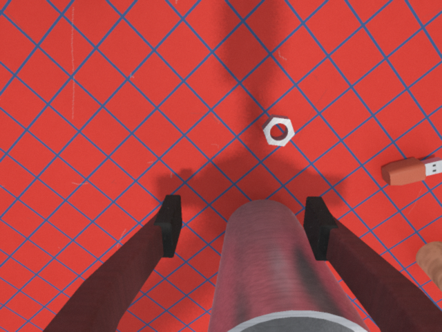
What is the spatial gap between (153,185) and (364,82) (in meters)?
0.142

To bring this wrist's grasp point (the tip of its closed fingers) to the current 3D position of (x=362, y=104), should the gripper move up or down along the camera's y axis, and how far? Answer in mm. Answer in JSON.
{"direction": "up", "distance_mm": 59}

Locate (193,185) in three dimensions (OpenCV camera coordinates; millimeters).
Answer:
(-18, 13, 199)

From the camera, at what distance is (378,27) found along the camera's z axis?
162 millimetres

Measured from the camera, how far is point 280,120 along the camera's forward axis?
17.3 cm

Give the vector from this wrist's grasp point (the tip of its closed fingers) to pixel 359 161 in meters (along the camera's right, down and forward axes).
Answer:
(0.075, -0.026, 0.033)

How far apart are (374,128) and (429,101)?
0.033m

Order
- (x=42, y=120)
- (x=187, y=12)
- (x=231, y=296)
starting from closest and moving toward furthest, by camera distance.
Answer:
(x=231, y=296)
(x=187, y=12)
(x=42, y=120)

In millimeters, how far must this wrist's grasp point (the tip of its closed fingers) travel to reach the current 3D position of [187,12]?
108

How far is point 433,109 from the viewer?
0.587 feet

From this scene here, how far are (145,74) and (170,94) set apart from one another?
1.7 cm

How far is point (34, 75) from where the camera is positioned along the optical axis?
173mm

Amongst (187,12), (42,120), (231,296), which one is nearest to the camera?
(231,296)

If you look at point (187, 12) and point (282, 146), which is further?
point (282, 146)

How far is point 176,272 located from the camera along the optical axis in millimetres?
226

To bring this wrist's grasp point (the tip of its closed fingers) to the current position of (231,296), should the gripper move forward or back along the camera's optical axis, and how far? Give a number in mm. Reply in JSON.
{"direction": "back", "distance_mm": 32}

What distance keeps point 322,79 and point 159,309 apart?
0.668 feet

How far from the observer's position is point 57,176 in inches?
7.76

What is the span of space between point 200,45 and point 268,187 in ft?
0.314

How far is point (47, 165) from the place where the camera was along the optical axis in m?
0.194

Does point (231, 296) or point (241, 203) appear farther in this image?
point (241, 203)

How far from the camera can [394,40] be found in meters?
0.165

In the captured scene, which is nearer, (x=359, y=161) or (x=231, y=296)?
(x=231, y=296)

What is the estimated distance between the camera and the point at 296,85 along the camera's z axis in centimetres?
17.4

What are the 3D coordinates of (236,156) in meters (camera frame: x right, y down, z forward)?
(0.010, -0.006, 0.191)

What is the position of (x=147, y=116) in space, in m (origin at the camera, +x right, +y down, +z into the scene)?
(-0.043, -0.029, 0.182)

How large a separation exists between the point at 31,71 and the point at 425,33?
0.712 ft
